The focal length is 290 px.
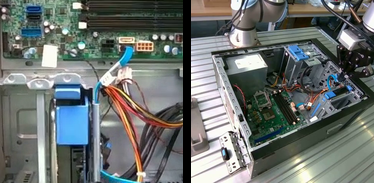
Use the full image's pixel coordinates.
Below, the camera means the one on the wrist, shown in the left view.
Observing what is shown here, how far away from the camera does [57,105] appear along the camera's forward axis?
192mm

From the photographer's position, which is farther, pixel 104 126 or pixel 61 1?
pixel 104 126

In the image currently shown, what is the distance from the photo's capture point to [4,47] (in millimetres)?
318

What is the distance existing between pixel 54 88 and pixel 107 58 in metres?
0.15

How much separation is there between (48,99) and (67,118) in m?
0.02

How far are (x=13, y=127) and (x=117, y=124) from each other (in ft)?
0.42

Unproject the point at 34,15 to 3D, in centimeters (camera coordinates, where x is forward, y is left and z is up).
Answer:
(31.5, 6.3, 8.4)

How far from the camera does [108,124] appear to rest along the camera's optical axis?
351 millimetres

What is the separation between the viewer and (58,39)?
32.4 centimetres

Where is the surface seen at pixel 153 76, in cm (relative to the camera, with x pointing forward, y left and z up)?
(34.6, -7.4, 1.8)

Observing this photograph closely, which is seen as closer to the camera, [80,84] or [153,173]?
[80,84]

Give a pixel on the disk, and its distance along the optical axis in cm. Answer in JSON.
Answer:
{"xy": [71, 125], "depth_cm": 19.2}

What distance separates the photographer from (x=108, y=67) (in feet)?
1.11

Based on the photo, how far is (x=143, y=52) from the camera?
13.03 inches

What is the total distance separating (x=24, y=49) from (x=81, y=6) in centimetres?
7.7

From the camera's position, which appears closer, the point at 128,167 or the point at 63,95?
the point at 63,95

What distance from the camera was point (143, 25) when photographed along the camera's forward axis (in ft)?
1.06

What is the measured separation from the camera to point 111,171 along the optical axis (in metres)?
0.36
